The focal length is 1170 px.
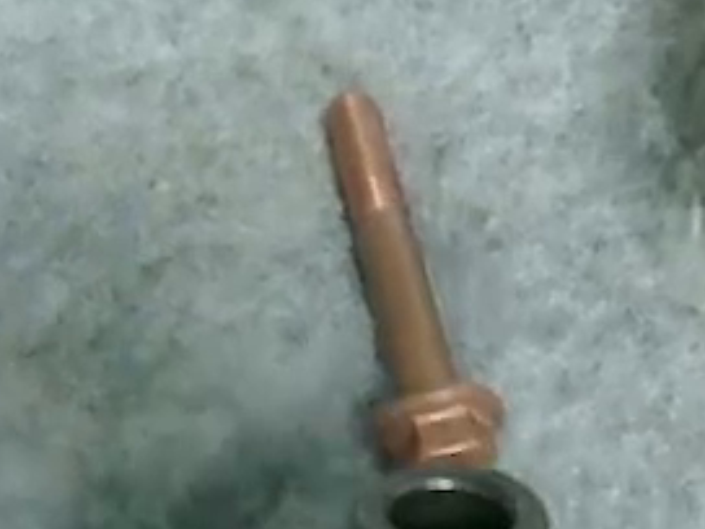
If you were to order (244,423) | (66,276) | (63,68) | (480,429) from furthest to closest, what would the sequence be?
1. (63,68)
2. (66,276)
3. (244,423)
4. (480,429)

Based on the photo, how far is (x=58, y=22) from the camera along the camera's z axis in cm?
24.8

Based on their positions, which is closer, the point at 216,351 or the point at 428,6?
the point at 216,351

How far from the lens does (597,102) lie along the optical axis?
8.19 inches

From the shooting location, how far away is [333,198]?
21.1 centimetres

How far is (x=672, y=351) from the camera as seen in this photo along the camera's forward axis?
0.590 ft

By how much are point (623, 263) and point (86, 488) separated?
94 mm

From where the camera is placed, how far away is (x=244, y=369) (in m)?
0.197

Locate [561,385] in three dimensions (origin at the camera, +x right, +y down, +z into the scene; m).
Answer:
(0.033, 0.019, 0.182)

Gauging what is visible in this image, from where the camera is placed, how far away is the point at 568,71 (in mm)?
213

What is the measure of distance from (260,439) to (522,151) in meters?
0.068

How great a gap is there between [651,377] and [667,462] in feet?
0.048

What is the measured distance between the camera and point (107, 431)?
0.197 meters

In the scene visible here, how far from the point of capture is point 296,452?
0.187 metres

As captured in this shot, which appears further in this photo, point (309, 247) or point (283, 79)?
point (283, 79)

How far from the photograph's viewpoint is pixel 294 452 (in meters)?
0.187

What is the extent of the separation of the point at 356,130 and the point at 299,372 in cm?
4.5

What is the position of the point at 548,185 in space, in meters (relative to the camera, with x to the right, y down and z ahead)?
(0.034, -0.014, 0.201)

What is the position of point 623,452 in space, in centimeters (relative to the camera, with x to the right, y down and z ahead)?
(4.1, 2.9, 17.3)

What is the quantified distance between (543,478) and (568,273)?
36 mm

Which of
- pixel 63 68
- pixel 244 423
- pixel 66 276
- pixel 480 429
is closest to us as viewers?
pixel 480 429

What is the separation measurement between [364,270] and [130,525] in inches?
2.16

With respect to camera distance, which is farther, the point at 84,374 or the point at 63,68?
the point at 63,68
